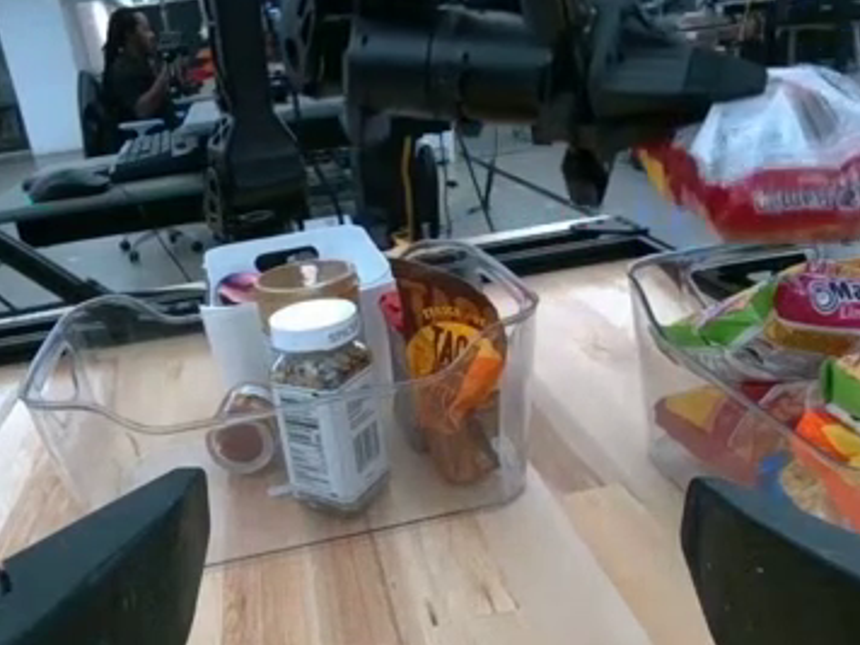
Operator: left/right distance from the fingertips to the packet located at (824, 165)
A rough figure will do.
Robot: For the packet located at (824, 165): 17 centimeters right.
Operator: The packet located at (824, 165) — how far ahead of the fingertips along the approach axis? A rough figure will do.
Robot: 23 centimeters from the fingertips.
